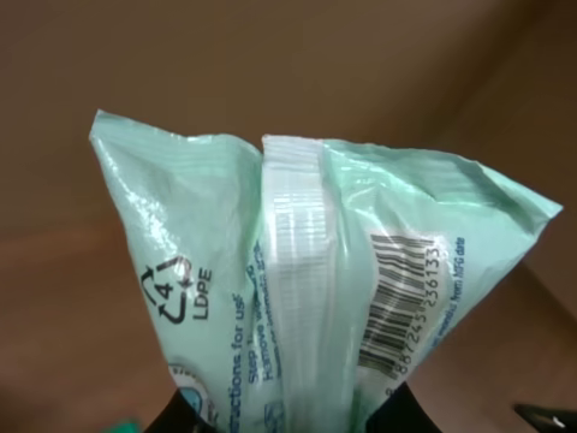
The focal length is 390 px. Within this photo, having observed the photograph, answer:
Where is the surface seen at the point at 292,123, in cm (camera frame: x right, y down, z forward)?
(0.8, -15.9, 67.0)

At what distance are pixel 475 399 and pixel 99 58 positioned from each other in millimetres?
723

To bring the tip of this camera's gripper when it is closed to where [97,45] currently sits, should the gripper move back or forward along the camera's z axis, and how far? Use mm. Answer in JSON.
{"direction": "forward", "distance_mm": 304}

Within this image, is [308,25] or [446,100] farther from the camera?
[446,100]

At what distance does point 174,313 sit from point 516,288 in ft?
3.25

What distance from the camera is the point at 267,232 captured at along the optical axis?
2.79 inches

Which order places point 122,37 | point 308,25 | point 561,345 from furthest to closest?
1. point 561,345
2. point 308,25
3. point 122,37

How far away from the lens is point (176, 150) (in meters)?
0.08

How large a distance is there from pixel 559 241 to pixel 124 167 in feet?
3.54

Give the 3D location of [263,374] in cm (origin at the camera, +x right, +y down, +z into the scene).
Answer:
(-0.4, 2.8, 6.9)

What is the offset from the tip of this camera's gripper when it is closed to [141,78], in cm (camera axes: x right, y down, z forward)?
(-17.1, -19.2, 35.8)

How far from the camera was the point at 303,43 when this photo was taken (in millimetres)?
542

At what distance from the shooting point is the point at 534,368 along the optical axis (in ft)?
2.40

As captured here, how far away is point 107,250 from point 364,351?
59.0 centimetres

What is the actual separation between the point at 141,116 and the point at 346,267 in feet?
1.59

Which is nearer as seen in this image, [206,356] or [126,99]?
[206,356]

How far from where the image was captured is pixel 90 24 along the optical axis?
380mm

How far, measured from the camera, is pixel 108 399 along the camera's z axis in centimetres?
46.6

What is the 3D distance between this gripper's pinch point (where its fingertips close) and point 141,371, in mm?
475

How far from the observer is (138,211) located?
0.07 metres

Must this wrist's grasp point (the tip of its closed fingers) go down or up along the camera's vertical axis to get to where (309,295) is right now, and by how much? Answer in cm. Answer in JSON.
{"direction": "up", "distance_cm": 2.0}

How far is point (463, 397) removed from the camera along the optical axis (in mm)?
624

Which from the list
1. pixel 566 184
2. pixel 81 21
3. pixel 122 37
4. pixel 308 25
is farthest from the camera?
pixel 566 184

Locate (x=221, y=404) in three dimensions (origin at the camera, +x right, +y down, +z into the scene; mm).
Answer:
(-11, 30, 63)

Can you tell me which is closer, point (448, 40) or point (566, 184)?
point (448, 40)

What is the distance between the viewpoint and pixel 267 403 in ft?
0.23

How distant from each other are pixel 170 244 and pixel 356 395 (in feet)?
0.13
